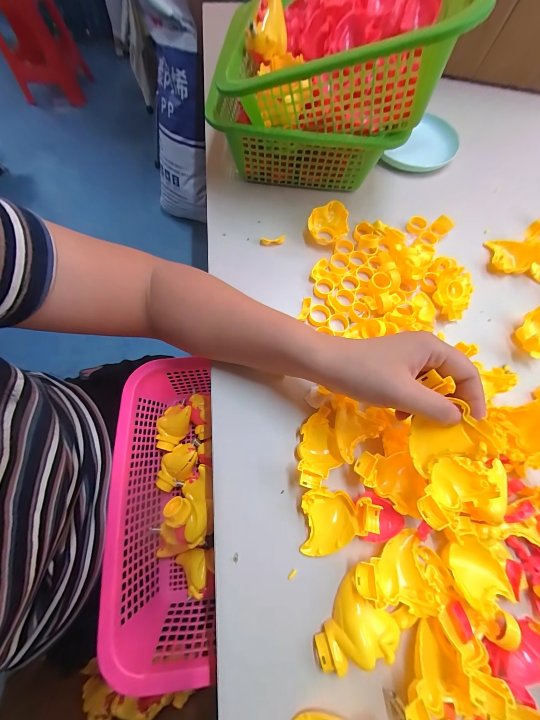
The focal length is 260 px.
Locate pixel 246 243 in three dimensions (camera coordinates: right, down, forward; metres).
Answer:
(-0.034, -0.168, 0.368)

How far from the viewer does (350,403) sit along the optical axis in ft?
0.900

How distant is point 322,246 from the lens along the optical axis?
36.3cm

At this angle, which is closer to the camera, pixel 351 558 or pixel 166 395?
pixel 351 558

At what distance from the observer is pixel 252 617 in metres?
0.217

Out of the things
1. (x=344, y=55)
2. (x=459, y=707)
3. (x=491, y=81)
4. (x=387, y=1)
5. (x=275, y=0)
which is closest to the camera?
(x=459, y=707)

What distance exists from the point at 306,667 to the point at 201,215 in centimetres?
147.7

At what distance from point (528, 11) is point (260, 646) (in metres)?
0.963

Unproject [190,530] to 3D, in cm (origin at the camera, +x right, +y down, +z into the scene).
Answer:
(-9.4, 20.1, 30.2)

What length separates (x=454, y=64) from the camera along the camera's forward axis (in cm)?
48.8

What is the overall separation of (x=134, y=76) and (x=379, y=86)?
193.2 centimetres

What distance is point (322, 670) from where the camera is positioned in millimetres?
206

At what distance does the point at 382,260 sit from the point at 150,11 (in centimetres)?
115.1

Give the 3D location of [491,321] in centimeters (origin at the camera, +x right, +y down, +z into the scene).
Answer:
(28.4, -4.9, 32.8)

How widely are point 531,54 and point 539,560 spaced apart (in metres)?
0.831

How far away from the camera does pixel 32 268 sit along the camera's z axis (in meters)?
0.192

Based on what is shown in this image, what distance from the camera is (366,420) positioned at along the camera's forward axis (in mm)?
272

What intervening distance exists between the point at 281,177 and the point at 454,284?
0.285 metres

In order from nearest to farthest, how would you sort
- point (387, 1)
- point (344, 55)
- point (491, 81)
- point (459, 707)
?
point (459, 707) → point (344, 55) → point (387, 1) → point (491, 81)

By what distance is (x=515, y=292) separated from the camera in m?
0.351

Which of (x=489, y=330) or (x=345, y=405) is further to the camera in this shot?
(x=489, y=330)

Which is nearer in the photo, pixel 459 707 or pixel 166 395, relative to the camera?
pixel 459 707

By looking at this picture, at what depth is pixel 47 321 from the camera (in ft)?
0.754
